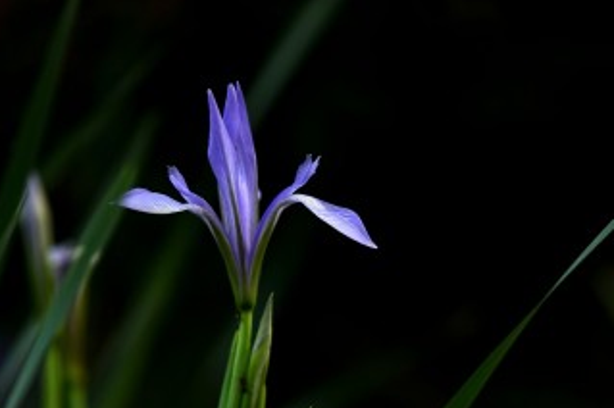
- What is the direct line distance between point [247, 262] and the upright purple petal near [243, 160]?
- 2.6cm
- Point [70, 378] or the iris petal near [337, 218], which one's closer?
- The iris petal near [337, 218]
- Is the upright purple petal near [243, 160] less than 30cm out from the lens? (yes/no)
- No
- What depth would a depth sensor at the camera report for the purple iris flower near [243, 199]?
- 57.1cm
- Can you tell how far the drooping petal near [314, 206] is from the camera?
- 56.1cm
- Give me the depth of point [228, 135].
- 56.9cm
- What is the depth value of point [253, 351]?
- 57.2cm
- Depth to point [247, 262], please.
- 57.0cm
